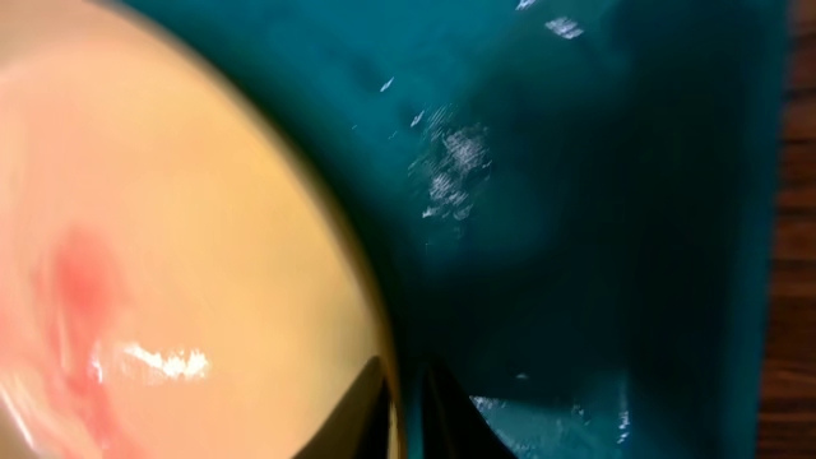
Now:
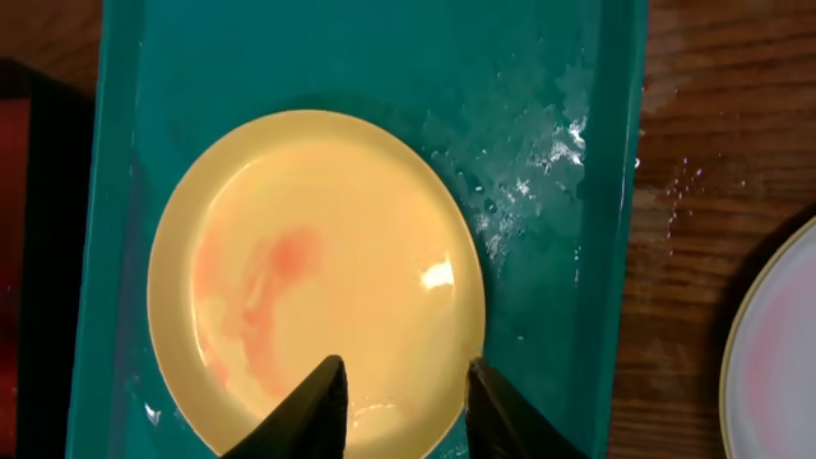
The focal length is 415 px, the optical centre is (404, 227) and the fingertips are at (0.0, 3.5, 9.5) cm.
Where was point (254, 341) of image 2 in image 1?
[94, 419]
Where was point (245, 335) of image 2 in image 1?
[82, 414]
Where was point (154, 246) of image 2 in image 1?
out of view
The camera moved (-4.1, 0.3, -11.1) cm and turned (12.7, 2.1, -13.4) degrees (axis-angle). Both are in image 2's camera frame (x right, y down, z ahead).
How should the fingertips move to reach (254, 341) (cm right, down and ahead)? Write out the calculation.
In image 1: (94, 419)
Lens distortion: small
Without the rotation = (94, 419) rotated by (-12.7, -2.1, 13.4) degrees = (-24, 456)
Shift in x = -24 - 254 = -278 px
Pixels from centre = -24 - 404 = -428 px
Depth = (focal length * move right - pixels from centre * move ahead) / shift = (415 * (-4.1) - (-428) * (-11.1)) / (-278) = (-1701.5 - 4750.8) / (-278) = -6452.3 / (-278) = 23.2 cm
Right of the camera = (x - centre x) * depth / focal length = (254 - 404) * 23.2 / 415 = -8.4 cm
Down from the camera = (y - centre y) * depth / focal length = (341 - 227) * 23.2 / 415 = 6.4 cm
From the fingertips = (right, down, depth) - fingertips = (-8.4, 6.4, 23.2) - (0.0, 3.5, 9.5) = (-8.4, 2.9, 13.7) cm
Is that point where the fingertips would close? no
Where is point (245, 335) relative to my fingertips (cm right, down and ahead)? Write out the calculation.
In image 1: (82, 414)
Lens distortion: small
Without the rotation = (82, 414) rotated by (-12.7, -2.1, 13.4) degrees = (-35, 447)
Shift in x = -35 - 245 = -280 px
Pixels from centre = -35 - 404 = -439 px
Depth = (focal length * move right - pixels from centre * move ahead) / shift = (415 * (-4.1) - (-439) * (-11.1)) / (-280) = (-1701.5 - 4872.9) / (-280) = -6574.4 / (-280) = 23.5 cm
Right of the camera = (x - centre x) * depth / focal length = (245 - 404) * 23.5 / 415 = -9.0 cm
Down from the camera = (y - centre y) * depth / focal length = (335 - 227) * 23.5 / 415 = 6.1 cm
From the fingertips = (right, down, depth) - fingertips = (-9.0, 6.1, 23.5) - (0.0, 3.5, 9.5) = (-9.0, 2.6, 14.0) cm
Is that point where the fingertips would close? no
